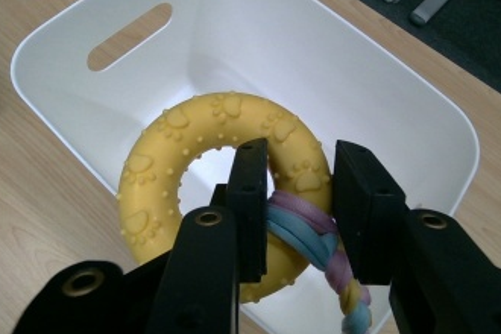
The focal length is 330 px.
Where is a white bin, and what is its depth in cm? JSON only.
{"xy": [439, 111], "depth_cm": 22.0}
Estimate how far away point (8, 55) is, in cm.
35.2
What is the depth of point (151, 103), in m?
0.331
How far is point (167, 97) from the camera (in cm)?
34.0
